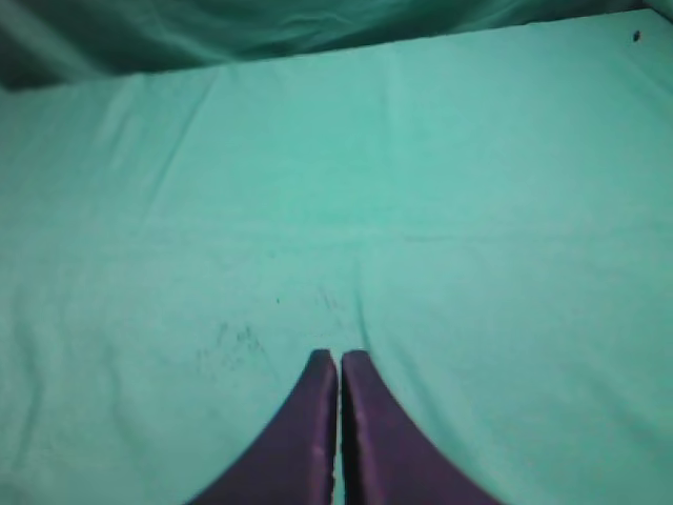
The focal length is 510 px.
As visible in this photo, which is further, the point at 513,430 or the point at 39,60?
the point at 39,60

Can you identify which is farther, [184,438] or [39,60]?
[39,60]

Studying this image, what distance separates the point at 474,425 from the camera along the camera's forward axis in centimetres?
30.0

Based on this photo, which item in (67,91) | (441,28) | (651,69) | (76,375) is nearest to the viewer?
(76,375)

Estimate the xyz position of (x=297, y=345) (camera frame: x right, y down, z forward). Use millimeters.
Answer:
(-29, 78, 361)

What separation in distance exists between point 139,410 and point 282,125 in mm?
339

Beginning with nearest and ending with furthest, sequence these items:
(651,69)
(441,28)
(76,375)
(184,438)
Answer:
1. (184,438)
2. (76,375)
3. (651,69)
4. (441,28)

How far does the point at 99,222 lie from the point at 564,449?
438 mm

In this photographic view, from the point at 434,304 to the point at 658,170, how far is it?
8.83 inches

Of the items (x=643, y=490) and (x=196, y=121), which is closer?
(x=643, y=490)

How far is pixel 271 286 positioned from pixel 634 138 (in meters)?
0.34

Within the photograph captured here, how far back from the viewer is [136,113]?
0.66 metres

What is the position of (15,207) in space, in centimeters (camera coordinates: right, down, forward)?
(-34.4, -2.8, 55.4)

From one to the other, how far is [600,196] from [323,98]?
32.2cm

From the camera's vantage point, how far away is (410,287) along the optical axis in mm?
380

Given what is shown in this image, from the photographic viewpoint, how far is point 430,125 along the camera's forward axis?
524 millimetres

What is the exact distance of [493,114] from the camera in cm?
51.8

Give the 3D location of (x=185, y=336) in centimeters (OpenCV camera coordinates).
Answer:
(-11.3, 7.5, 38.4)

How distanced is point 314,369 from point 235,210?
39.2 centimetres

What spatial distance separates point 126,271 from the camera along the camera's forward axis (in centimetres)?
44.5

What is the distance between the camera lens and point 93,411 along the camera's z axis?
350mm

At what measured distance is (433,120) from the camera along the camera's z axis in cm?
52.9

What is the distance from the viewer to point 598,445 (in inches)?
11.14
